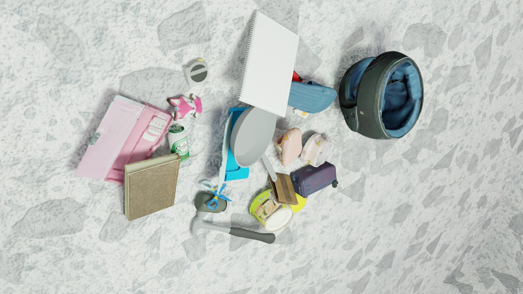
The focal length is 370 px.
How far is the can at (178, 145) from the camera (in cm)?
103.2
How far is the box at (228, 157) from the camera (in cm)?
112.9
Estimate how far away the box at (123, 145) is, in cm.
95.4
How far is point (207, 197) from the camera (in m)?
1.169
